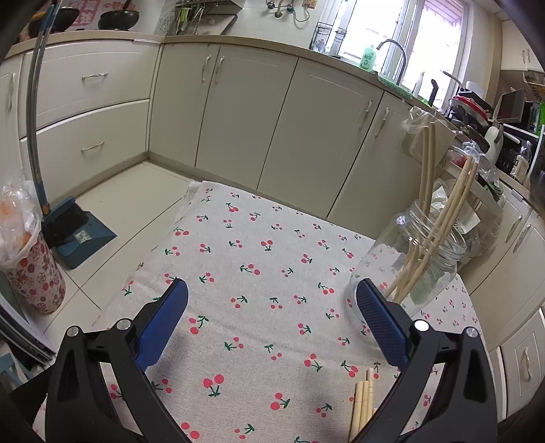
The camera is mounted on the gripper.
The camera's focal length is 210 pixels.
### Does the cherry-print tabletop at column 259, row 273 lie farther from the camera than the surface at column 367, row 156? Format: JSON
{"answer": false}

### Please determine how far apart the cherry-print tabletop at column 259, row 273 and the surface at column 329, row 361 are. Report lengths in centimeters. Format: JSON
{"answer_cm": 10.5}

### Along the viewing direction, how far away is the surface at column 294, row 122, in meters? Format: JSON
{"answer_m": 0.825}

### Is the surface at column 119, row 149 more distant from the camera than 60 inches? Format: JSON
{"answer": false}

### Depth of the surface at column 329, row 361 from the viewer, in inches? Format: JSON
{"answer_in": 5.5}

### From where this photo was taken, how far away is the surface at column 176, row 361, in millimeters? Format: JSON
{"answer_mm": 108}

